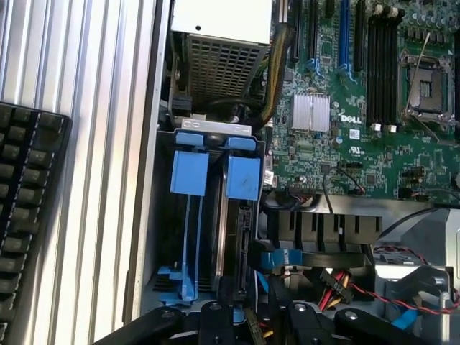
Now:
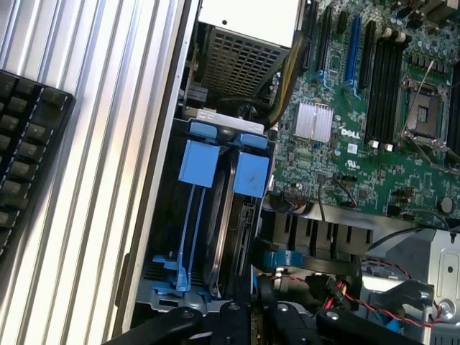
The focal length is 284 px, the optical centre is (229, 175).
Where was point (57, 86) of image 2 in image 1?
[54, 109]
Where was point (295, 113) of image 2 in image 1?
[291, 106]
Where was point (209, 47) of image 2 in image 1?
[188, 53]
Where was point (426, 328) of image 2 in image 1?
[444, 315]
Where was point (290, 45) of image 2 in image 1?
[267, 41]
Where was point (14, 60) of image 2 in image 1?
[10, 89]
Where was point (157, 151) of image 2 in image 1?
[144, 165]
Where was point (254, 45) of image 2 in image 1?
[231, 46]
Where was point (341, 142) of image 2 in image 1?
[342, 129]
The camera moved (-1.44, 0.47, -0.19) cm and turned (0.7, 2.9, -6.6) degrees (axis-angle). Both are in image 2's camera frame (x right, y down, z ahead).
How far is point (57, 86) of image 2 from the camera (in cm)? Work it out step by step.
In image 1: (54, 109)
Lens distortion: small
Without the rotation = (54, 109) rotated by (-0.7, -2.9, 6.6) degrees = (43, 89)
Shift in x = 43 - 57 = -14 px
Pixels from centre = 43 - 229 = -186 px
Depth = (focal length · move right - pixels from centre · move ahead) / shift = (284 · (-1.44) - (-186) · (-0.19)) / (-14) = (-408.96 - 35.34) / (-14) = -444.3 / (-14) = 31.7 cm
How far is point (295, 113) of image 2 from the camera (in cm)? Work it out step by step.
In image 1: (291, 106)
Lens distortion: small
Without the rotation = (291, 106) rotated by (-0.7, -2.9, 6.6) degrees = (283, 117)
Shift in x = 283 - 295 = -12 px
Pixels from centre = 283 - 229 = 54 px
Depth = (focal length · move right - pixels from centre · move ahead) / shift = (284 · (-1.44) - 54 · (-0.19)) / (-12) = (-408.96 - (-10.26)) / (-12) = -398.7 / (-12) = 33.2 cm
